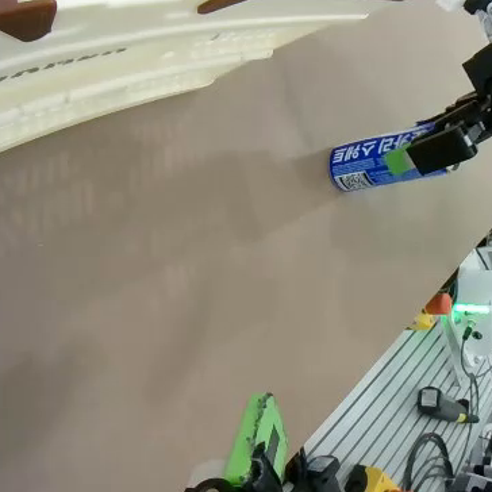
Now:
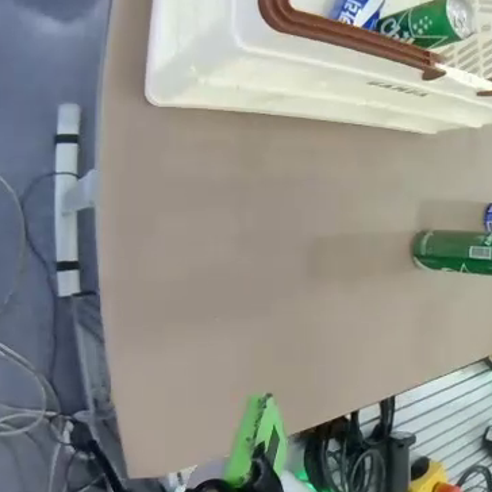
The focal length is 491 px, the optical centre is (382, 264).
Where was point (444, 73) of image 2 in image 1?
[59, 3]
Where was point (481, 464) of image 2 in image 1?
[426, 432]
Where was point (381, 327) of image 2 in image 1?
[226, 399]
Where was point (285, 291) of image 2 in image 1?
[57, 434]
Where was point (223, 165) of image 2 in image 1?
out of view
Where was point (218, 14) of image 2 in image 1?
out of view
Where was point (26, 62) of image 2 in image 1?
out of view
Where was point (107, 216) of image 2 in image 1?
out of view
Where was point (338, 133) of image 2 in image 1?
[46, 152]
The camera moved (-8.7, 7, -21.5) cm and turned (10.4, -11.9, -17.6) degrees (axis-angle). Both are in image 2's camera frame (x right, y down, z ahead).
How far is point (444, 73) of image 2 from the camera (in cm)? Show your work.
In image 1: (59, 3)
Lens distortion: too large to triangulate
Depth ~ 34.1 cm
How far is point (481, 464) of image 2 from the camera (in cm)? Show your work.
In image 1: (426, 432)
Lens distortion: too large to triangulate
Depth ~ 102.6 cm
